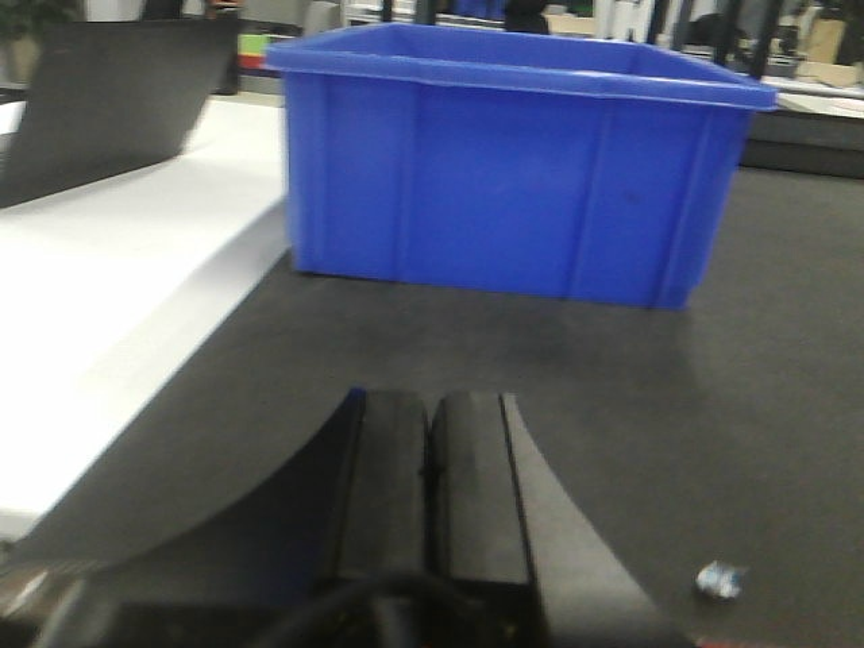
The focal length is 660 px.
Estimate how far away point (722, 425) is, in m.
0.384
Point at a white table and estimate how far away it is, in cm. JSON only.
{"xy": [122, 282], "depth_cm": 53.5}
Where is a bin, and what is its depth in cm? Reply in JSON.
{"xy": [512, 162], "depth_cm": 47.2}
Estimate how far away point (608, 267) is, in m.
0.504
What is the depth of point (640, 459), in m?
0.351
